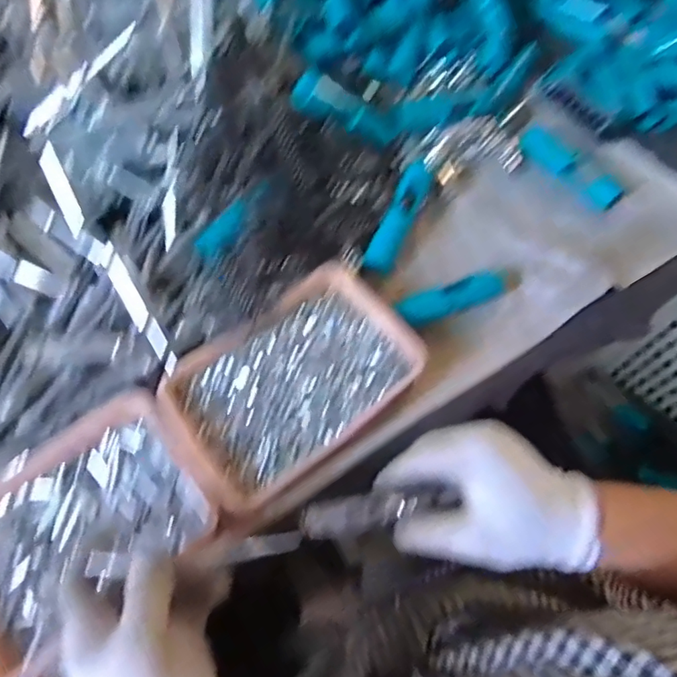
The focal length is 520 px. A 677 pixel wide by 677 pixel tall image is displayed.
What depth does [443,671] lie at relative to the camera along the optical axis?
34.4 cm

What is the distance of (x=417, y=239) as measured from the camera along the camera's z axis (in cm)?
55.2

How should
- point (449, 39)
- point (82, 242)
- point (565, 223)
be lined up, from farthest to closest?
point (449, 39) → point (565, 223) → point (82, 242)

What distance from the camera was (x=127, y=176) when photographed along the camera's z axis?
48.5 cm

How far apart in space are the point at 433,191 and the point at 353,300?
17.2 centimetres

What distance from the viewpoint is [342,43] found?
0.536m

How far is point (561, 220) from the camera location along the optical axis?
0.550m

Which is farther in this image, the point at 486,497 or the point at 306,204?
the point at 306,204

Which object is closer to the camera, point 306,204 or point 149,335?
point 149,335

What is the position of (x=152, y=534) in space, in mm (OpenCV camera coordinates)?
(-146, 153, 407)

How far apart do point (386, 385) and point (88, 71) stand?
38.9 centimetres

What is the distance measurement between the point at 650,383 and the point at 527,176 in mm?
596

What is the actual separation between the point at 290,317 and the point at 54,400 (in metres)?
0.222

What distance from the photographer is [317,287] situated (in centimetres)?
49.5

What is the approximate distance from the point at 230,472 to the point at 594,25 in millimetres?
717

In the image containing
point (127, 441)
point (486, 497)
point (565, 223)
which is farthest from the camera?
point (565, 223)

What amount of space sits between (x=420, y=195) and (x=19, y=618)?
1.651ft

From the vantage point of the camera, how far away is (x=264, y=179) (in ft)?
1.647

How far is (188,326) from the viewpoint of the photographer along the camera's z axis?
18.69 inches

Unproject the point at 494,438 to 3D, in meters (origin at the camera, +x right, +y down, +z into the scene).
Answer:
(0.106, 0.068, 0.360)

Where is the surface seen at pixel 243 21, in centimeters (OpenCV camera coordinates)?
(-9.9, -33.2, 53.9)

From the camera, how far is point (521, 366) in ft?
1.679
